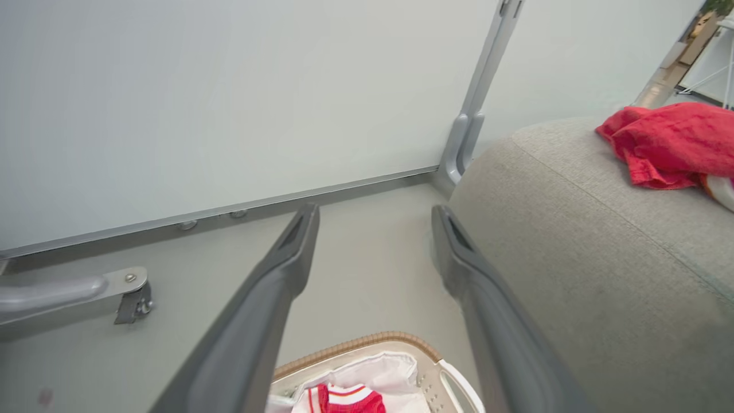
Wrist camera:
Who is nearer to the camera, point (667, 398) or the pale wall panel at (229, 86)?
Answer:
I'd say point (667, 398).
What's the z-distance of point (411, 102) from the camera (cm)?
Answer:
Its depth is about 62.8 cm.
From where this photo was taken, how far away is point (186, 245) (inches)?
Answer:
About 22.8 in.
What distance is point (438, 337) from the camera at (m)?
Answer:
Maybe 0.516 m.
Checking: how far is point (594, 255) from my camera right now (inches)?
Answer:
It's roughly 13.2 in from the lens.
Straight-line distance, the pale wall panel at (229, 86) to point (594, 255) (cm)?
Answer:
About 56.0 cm.
